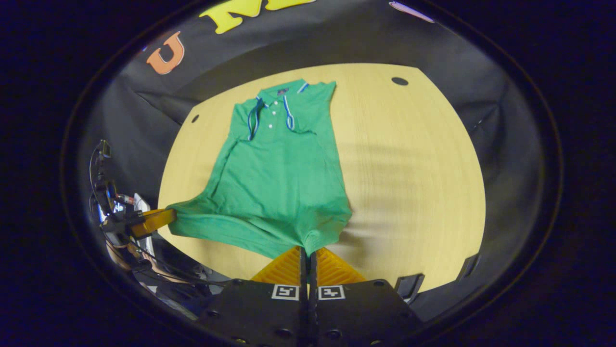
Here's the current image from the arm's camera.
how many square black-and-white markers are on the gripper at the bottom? there are two of them.
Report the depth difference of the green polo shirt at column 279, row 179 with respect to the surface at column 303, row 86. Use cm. -8.1 cm
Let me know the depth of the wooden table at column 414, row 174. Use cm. 24.9 cm
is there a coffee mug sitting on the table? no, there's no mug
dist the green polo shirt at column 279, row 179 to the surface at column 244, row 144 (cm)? 15.8 cm
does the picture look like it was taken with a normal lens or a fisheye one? fisheye, with dark rounded edges
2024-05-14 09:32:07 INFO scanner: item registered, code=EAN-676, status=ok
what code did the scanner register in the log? EAN-676
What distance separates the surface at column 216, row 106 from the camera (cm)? 51.2 cm
